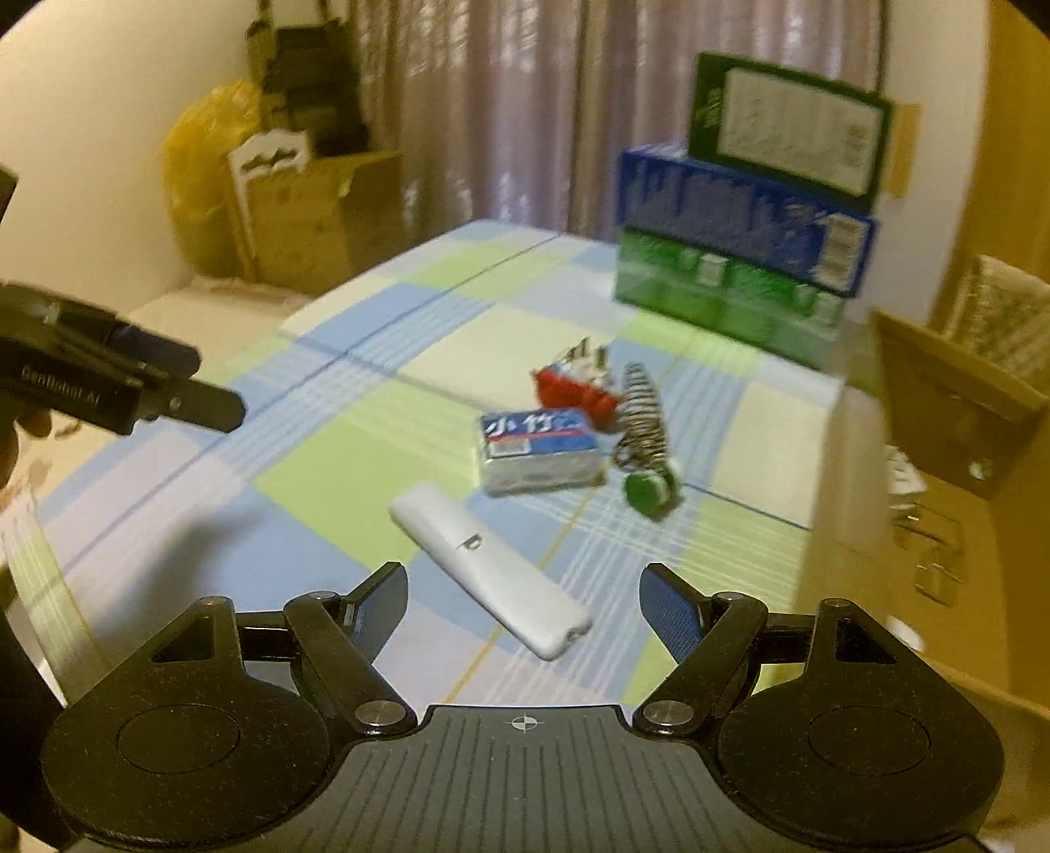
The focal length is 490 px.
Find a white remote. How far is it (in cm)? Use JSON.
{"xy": [489, 568], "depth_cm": 27.3}
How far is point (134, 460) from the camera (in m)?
0.34
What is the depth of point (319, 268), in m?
1.17
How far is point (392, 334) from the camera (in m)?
0.50
